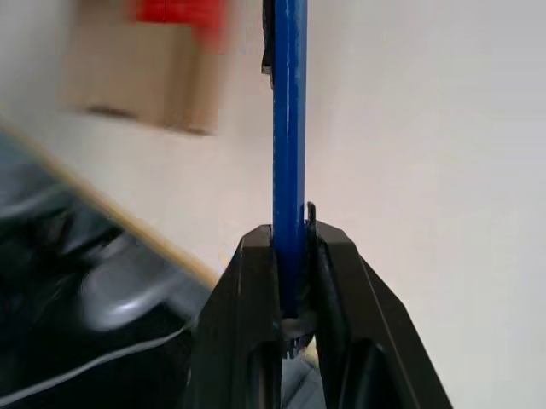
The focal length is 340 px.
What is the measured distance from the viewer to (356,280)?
6.8 centimetres

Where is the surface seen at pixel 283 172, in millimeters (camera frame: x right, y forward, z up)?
(4, 80, 7)

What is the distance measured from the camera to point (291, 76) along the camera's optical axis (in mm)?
79

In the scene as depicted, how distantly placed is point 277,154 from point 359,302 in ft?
0.125

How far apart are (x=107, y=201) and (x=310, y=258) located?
269 mm

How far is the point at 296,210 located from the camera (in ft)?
0.264

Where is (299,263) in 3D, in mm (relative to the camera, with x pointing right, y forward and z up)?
(8, 81, -15)

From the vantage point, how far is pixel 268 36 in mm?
84

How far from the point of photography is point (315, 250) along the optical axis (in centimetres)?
8.1

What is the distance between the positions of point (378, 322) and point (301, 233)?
0.090ft

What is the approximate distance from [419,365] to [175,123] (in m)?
0.194

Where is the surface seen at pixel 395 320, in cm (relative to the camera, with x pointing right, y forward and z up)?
(2.4, 6.3, -2.2)

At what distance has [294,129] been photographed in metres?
0.080

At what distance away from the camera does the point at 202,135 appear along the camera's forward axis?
0.864 ft

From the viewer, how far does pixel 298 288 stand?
8.1cm

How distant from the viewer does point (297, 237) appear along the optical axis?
8.1 centimetres

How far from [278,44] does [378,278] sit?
57 mm
